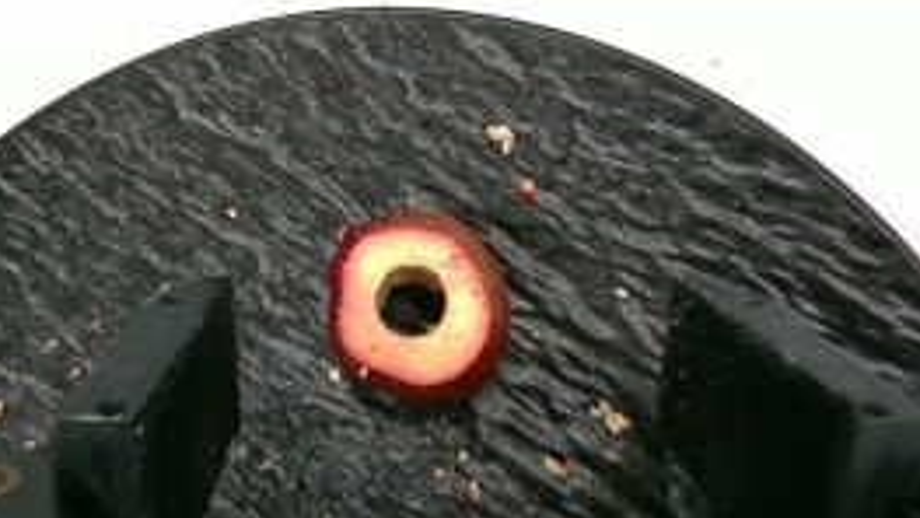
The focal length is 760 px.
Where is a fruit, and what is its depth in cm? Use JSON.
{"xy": [418, 299], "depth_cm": 12.1}
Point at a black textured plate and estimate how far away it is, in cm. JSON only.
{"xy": [295, 124], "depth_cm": 13.9}
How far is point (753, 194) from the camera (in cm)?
12.4
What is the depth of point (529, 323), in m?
0.131
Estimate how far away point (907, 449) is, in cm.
6.5
